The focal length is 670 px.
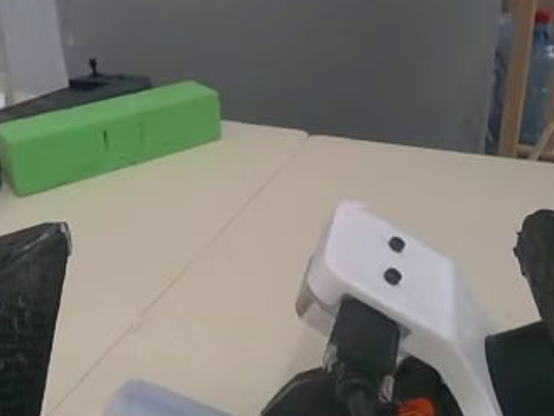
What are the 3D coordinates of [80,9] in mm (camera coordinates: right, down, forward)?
(-264, -267, 871)

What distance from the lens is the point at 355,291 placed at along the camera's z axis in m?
0.20

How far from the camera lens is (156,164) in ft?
1.97

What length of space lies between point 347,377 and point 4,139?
43.4 centimetres

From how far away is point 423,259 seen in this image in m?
0.23

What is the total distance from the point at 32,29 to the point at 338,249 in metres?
0.74

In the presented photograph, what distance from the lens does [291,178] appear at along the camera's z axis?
1.874 ft

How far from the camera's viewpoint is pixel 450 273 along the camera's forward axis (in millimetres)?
228

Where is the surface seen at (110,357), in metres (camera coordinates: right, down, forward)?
(-0.091, 0.081, 0.361)

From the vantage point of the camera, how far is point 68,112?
0.57 metres

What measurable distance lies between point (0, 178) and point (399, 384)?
1.466 ft

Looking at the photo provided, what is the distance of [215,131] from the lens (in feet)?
2.13

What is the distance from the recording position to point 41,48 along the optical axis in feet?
2.78

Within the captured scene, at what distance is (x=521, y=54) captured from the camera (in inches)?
44.31

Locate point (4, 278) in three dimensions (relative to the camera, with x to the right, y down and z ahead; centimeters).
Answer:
(-3.2, 0.8, 7.6)
